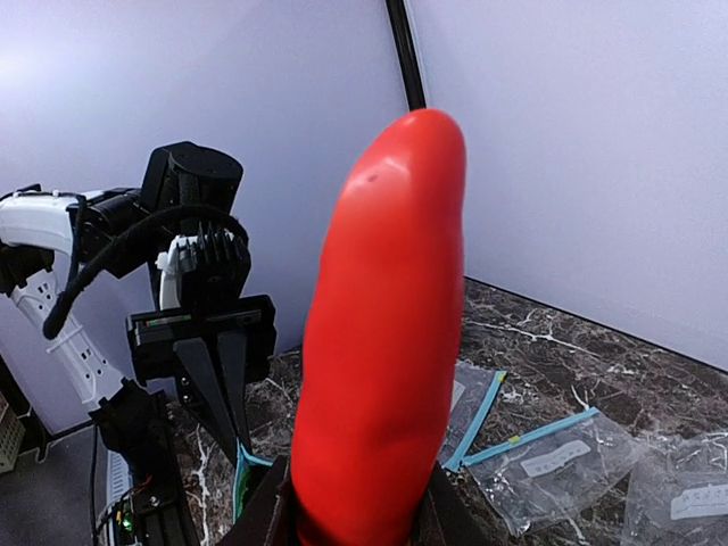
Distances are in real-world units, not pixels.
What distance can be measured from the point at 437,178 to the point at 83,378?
52.9cm

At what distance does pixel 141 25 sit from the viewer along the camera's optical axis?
0.522 metres

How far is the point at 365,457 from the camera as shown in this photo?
63 millimetres

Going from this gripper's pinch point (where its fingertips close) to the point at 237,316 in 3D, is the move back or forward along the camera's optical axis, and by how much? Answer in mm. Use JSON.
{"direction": "forward", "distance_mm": 152}

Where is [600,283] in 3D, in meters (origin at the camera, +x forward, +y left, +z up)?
(0.605, -0.443, -0.018)

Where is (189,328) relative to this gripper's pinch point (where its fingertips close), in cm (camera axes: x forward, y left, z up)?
(13.1, 10.1, 1.8)

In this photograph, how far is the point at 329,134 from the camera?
767 millimetres

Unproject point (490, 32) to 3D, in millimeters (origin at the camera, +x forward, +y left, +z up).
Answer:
(602, -257, 451)

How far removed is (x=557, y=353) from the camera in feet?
1.861

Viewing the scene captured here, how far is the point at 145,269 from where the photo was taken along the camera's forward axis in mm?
640

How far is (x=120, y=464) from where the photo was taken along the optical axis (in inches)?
19.96

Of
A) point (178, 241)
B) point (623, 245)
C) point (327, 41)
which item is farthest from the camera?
point (327, 41)

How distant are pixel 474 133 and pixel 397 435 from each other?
2.615ft

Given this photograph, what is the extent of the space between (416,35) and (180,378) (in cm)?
85.0

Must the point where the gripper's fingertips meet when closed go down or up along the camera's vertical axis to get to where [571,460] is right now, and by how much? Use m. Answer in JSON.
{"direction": "down", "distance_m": 0.161}

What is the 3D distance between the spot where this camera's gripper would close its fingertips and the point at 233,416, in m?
0.135

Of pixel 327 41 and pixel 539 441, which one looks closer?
pixel 539 441

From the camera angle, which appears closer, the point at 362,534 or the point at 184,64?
the point at 362,534

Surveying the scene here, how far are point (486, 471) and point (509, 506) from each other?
0.058 meters

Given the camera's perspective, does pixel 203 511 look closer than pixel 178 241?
No

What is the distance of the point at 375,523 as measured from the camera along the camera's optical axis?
2.62 inches

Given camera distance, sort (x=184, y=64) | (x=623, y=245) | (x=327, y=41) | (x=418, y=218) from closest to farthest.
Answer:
(x=418, y=218) < (x=623, y=245) < (x=184, y=64) < (x=327, y=41)

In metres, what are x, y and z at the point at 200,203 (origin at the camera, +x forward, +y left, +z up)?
(0.248, 0.103, 0.048)

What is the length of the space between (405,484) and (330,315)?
0.037m

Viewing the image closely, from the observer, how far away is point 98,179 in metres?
0.559

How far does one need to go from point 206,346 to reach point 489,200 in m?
0.711

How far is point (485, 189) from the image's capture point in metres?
0.789
